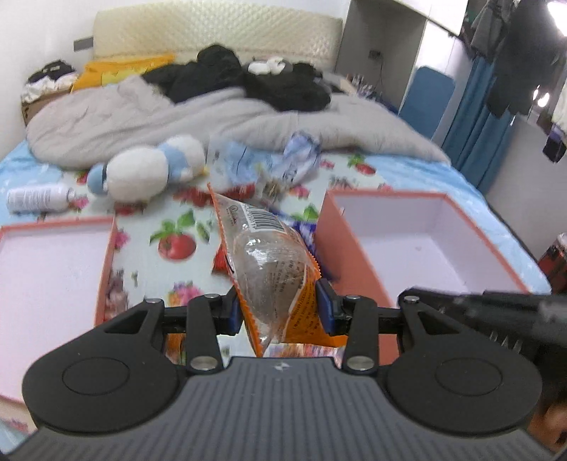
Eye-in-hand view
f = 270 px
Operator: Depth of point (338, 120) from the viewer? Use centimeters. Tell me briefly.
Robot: Close to 80.3 centimeters.
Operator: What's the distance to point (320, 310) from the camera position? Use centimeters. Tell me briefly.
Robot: Somewhere near 12.0 centimeters.
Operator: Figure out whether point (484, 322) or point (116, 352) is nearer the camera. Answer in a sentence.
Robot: Point (116, 352) is closer to the camera.
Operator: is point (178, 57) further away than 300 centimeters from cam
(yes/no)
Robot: No.
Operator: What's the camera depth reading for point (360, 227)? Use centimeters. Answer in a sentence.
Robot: I'd estimate 51.4 centimeters.
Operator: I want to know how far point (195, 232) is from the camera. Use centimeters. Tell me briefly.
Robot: Maybe 46.8 centimeters.
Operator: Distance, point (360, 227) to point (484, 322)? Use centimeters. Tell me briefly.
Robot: Straight line: 43.2 centimeters.
